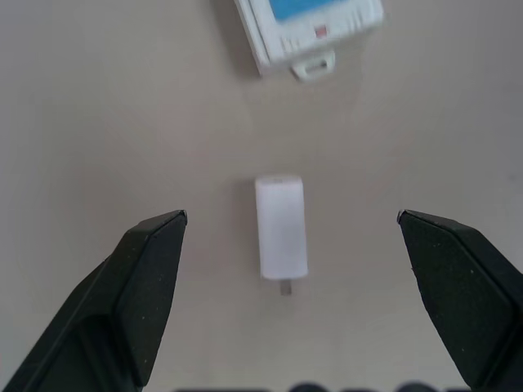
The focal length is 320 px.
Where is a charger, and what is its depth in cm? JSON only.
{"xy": [282, 228], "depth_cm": 15.0}
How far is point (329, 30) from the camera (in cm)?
13.6
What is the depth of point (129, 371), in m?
0.065
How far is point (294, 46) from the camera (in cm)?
13.7
